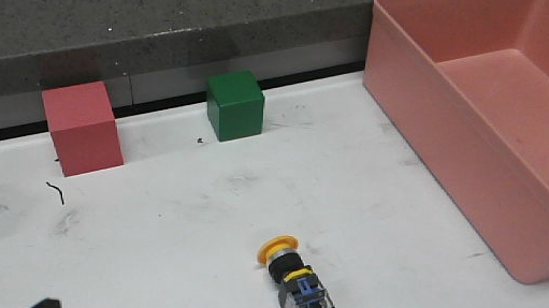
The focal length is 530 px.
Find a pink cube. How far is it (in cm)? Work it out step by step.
Position in the image: (81, 118)
Edge pixels: (73, 86), (91, 171)
Apparent size = √((91 - 73)² + (171 - 86)²) = 87 px
True size ≈ 8.2 cm
Distance = focal length · true size / apparent size = 530 · 8.2 / 87 = 50.0 cm
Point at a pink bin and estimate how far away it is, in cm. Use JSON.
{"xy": [467, 74], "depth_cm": 62.3}
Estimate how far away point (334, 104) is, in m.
0.587
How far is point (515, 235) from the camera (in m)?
0.431
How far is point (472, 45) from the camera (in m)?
0.631
